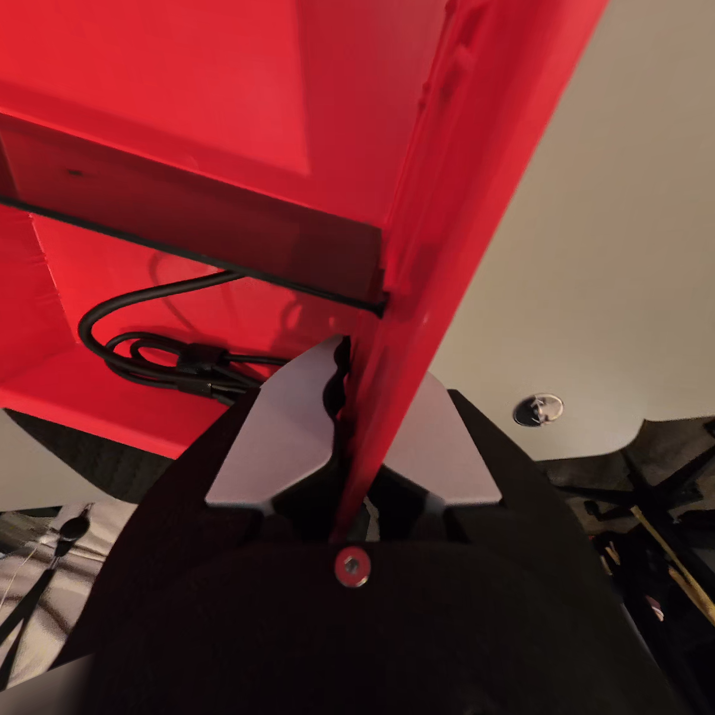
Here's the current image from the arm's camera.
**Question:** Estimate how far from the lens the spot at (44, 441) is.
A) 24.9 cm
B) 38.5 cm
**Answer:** A

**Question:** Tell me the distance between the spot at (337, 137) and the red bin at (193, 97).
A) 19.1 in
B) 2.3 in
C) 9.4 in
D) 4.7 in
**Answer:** B

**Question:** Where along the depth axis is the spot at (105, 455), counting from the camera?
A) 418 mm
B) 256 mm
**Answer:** B

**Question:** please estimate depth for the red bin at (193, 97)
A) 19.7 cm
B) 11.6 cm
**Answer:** B

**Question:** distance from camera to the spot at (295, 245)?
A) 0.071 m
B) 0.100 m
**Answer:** B

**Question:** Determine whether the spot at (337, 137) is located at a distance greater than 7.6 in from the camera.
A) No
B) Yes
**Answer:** A

